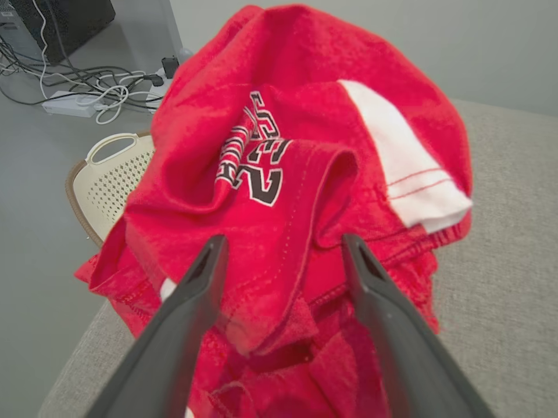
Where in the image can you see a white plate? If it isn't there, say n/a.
n/a

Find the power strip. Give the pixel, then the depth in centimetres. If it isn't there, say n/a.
(76, 98), 101 cm

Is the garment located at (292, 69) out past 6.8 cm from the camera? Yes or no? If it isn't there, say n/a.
Yes

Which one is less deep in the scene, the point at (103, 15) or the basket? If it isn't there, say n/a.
The basket, I think.

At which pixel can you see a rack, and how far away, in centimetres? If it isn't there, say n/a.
n/a

